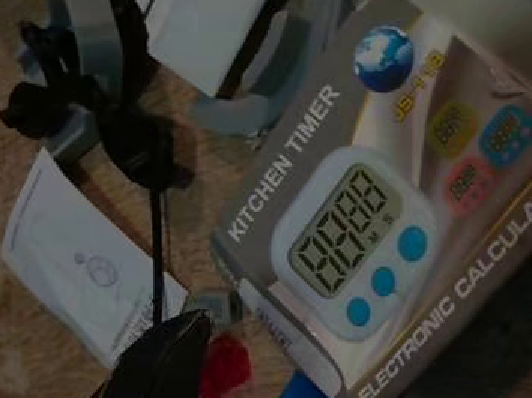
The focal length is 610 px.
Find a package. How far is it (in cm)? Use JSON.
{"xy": [418, 168], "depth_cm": 12.3}
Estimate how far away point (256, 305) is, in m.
0.142
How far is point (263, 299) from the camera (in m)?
0.141
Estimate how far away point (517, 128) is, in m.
0.111
